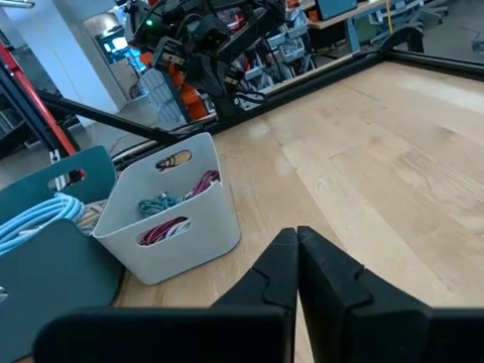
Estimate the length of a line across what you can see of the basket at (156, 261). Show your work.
True size ≈ 13.1 cm
Opposite edges: (100, 241), (224, 188)
Size in the image = √((224 − 100)² + (241 − 188)²) = 135 px
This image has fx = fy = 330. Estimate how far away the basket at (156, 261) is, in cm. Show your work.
Distance from the camera = focal length × true size ÷ size in the image = 330 × 13.1 ÷ 135 = 32.0 cm
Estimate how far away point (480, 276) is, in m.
0.228
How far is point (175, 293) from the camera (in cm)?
32.9
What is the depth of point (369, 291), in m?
0.063
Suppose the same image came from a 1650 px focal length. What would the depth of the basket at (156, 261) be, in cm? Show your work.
Distance from the camera = focal length × true size ÷ size in the image = 1650 × 13.1 ÷ 135 = 160.1 cm
